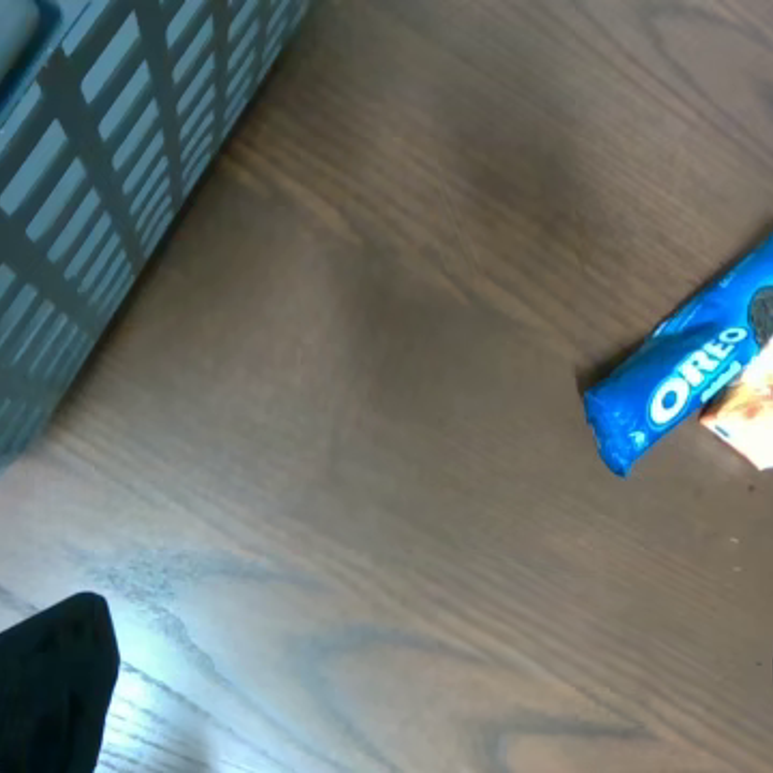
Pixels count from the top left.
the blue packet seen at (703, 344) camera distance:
41.2 centimetres.
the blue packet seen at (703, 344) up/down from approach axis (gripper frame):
8.6 centimetres down.
